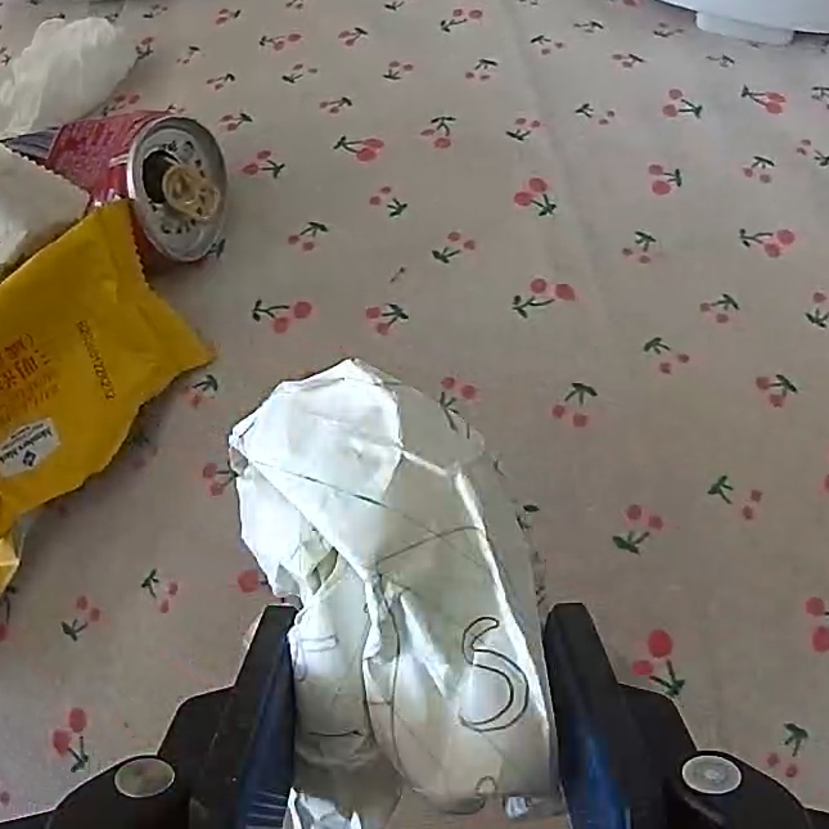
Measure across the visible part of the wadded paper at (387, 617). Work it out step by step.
Actual span ≈ 3.3 cm
Opposite edges: (295, 633), (539, 591)
Apparent span = √((539 − 295)² + (633 − 591)²) = 248 px
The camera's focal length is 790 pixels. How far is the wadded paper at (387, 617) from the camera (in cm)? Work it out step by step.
Distance from the camera = focal length × actual span / apparent span = 790 × 3.3 / 248 = 10.5 cm
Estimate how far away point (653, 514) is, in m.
0.19
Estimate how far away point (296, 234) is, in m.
0.25
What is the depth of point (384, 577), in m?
0.10
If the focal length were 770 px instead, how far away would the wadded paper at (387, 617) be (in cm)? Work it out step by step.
Distance from the camera = focal length × actual span / apparent span = 770 × 3.3 / 248 = 10.2 cm
